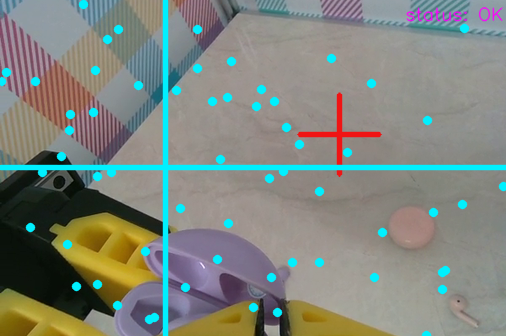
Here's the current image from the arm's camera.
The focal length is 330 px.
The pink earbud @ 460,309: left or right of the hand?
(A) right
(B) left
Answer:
A
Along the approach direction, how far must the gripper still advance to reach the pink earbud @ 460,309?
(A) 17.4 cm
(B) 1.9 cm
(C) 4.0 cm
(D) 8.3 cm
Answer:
A
